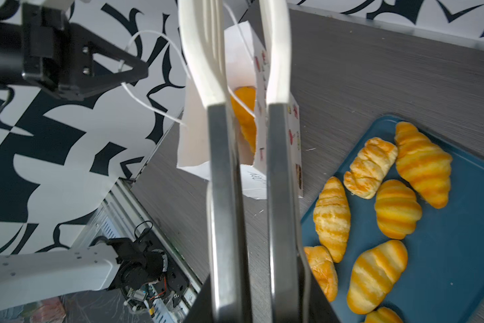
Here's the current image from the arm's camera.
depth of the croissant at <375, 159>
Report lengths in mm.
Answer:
~414 mm
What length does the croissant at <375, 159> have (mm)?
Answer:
~110 mm
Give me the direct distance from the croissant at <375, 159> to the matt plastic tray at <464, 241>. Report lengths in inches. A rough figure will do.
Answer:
~7 in
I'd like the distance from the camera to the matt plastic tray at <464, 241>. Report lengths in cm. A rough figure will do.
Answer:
~36 cm
